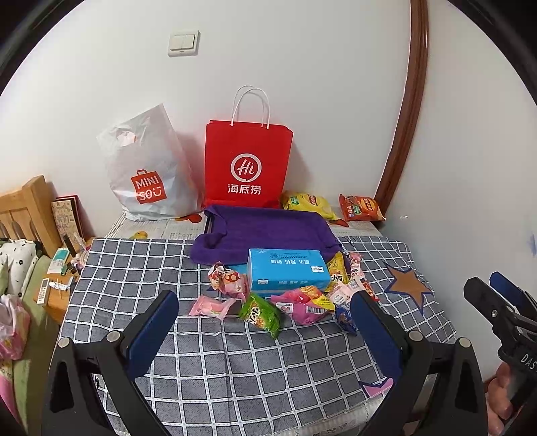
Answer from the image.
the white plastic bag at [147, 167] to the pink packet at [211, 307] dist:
373 mm
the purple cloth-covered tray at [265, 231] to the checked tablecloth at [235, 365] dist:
370 mm
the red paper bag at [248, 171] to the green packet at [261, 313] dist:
384 mm
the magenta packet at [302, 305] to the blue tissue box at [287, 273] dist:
73 mm
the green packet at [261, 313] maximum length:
70 mm
